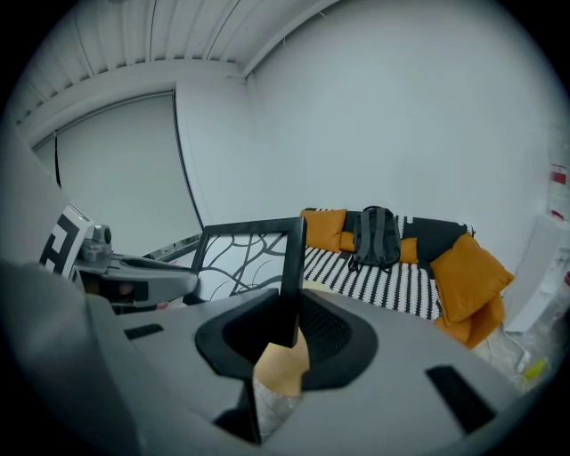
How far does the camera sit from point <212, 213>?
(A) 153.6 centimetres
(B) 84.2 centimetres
A

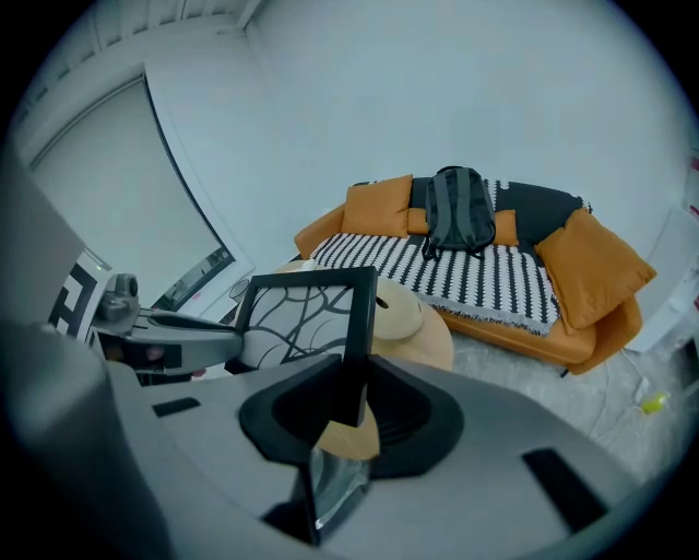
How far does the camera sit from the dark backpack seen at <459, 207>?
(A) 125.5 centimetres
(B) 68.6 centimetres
B

